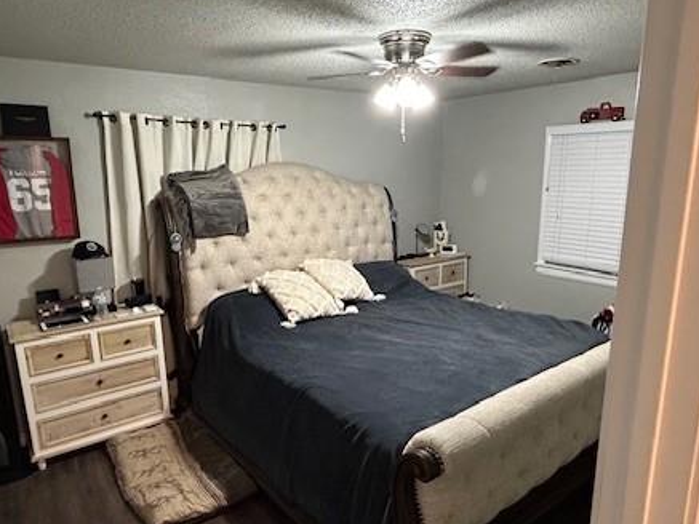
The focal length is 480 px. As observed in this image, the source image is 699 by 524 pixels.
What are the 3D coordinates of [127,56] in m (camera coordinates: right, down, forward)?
(-1.25, -1.16, 2.74)

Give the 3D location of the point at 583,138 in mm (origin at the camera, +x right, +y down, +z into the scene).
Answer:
(1853, -981, 3883)

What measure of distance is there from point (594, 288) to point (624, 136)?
3.90 feet

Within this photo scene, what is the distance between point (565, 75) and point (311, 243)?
7.43 ft

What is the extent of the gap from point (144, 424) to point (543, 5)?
3096mm

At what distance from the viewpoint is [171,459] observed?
271cm

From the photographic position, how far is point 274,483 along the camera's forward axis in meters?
2.28

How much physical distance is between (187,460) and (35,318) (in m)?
1.26

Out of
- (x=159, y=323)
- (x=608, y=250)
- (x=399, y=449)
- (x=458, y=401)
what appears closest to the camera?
(x=399, y=449)

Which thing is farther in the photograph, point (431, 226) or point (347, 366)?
point (431, 226)

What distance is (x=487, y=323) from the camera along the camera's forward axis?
3.05 m

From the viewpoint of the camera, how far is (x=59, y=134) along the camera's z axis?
115 inches

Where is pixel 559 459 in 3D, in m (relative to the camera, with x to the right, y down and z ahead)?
(0.90, 0.85, 2.06)

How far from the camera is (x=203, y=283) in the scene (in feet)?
10.3

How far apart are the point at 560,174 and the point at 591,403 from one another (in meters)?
2.44

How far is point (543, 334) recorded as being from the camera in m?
2.81

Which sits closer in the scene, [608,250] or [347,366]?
[347,366]

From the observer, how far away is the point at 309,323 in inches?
119

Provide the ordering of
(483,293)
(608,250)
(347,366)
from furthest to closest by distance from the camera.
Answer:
(483,293)
(608,250)
(347,366)

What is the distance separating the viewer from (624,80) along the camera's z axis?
11.7 feet

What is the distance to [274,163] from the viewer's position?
12.1ft

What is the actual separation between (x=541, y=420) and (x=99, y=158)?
9.57 ft

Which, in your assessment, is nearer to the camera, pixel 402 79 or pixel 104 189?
pixel 402 79
